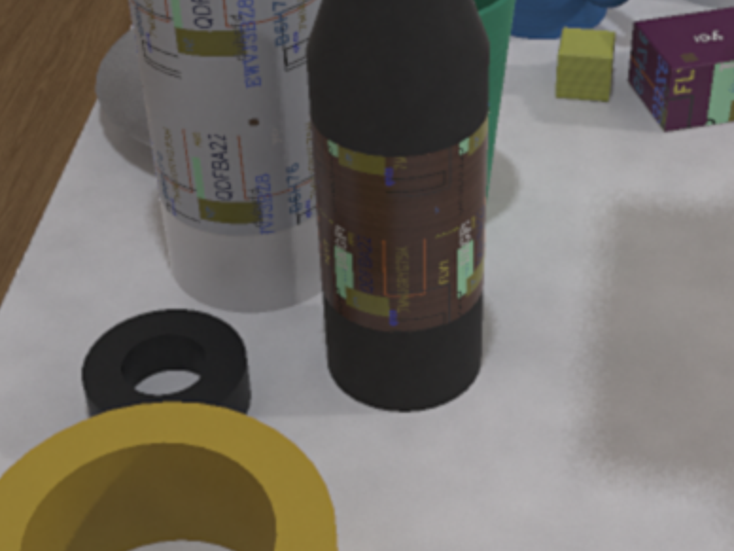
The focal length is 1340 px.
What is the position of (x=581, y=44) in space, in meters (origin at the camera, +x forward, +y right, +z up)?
(0.649, 0.104, 0.112)

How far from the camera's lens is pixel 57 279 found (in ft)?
1.85

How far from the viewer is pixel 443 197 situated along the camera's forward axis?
44.0 cm

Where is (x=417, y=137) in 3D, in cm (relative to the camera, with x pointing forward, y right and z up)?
(42.1, 1.6, 4.4)

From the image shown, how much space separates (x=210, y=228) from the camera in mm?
519

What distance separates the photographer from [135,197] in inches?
23.94

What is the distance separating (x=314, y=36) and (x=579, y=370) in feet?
0.57

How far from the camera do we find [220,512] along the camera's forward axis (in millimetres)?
442

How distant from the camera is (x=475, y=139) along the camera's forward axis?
43.7 centimetres

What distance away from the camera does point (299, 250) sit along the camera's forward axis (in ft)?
1.74

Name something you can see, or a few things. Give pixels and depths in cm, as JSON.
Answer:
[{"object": "cube", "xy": [585, 65], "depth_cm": 64.4}, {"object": "bottle", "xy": [398, 105], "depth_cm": 41.3}]

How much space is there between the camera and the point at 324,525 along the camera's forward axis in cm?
39.8
